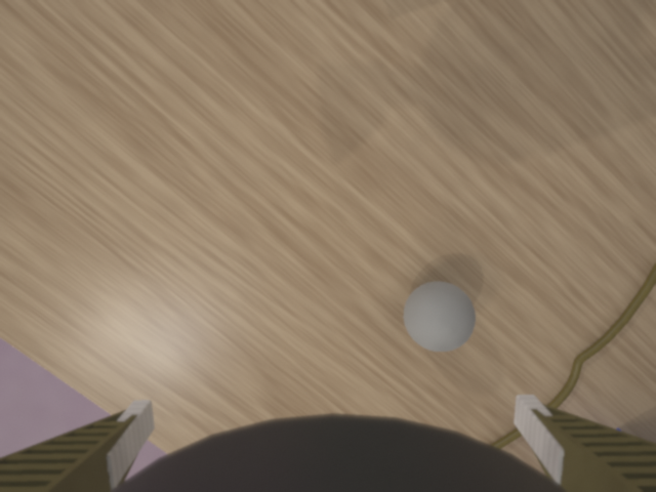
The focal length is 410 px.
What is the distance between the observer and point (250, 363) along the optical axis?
0.26 meters

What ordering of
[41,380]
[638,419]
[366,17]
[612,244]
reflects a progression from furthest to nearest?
[41,380]
[638,419]
[612,244]
[366,17]

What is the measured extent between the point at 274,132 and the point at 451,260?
0.425 feet

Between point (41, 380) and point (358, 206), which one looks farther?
point (41, 380)

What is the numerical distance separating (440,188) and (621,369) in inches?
6.81

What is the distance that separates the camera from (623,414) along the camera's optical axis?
273mm

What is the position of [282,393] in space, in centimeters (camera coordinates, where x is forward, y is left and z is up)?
(26.2, 2.9, -9.5)

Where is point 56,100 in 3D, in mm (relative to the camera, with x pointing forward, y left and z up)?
(222, 148, 79)

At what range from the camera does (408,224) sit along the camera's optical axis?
0.794 feet

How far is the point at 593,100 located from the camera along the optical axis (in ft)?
0.76

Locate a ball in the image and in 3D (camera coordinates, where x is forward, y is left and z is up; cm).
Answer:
[439, 316], at (21.4, -5.9, -3.7)

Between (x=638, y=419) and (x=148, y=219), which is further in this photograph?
(x=638, y=419)

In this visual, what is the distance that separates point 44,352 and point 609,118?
0.36 m

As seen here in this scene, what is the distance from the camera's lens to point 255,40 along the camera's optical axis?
0.22m

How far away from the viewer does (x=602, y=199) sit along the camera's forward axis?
24.3 cm

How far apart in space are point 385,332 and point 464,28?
0.592ft

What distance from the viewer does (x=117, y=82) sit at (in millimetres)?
221

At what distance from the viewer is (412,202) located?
23.9 cm
